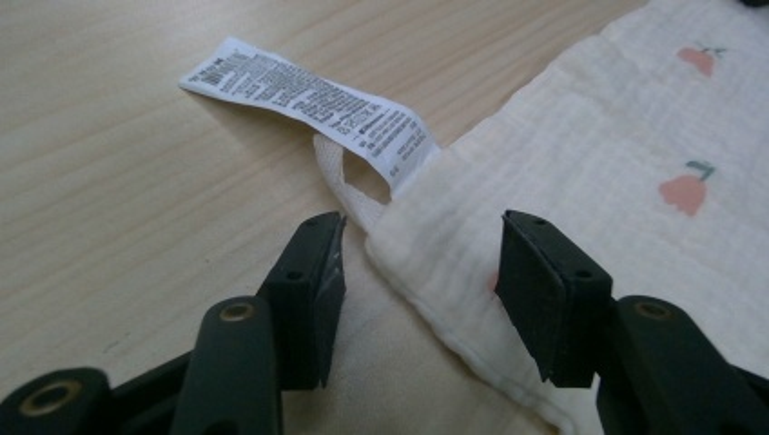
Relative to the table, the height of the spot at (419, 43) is 0.0 cm.
